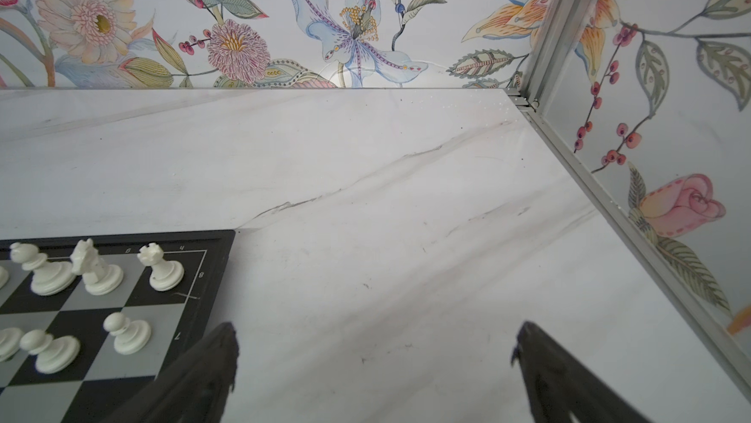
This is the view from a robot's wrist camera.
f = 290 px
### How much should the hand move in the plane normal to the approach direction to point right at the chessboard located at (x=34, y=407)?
161 mm to the left / 67 mm down

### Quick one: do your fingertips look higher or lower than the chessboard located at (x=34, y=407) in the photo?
higher

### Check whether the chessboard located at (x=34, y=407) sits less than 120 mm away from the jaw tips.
no

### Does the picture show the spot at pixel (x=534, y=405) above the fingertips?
no

